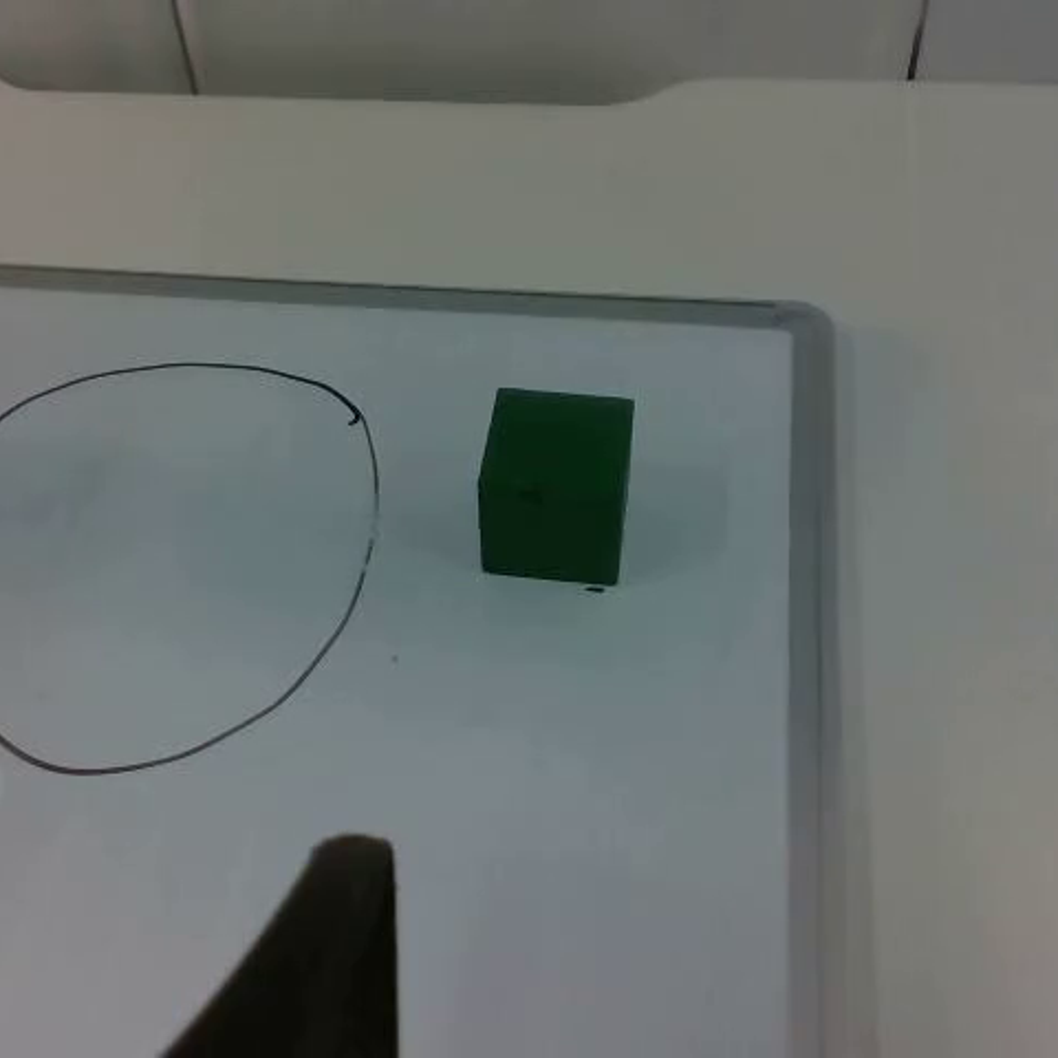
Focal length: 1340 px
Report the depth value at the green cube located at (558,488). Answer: around 45.1 cm
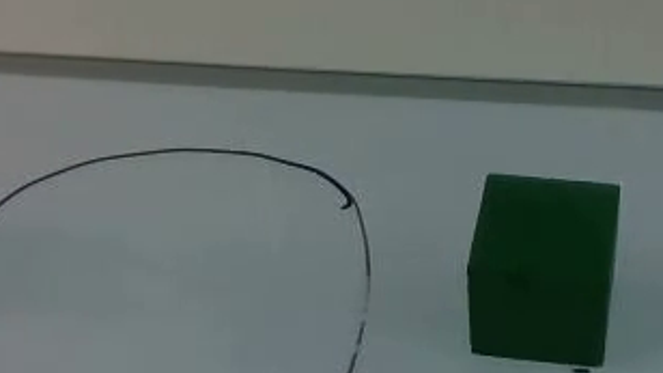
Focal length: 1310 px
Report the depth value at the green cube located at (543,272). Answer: around 45.1 cm
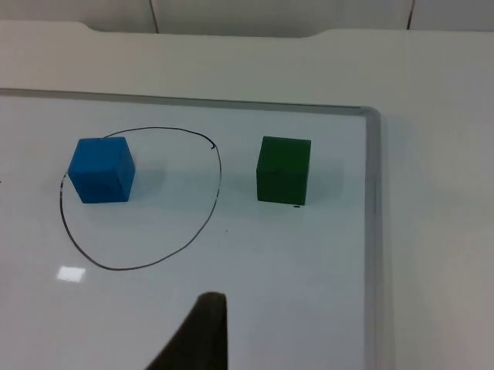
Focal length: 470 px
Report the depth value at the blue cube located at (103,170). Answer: around 46.7 cm
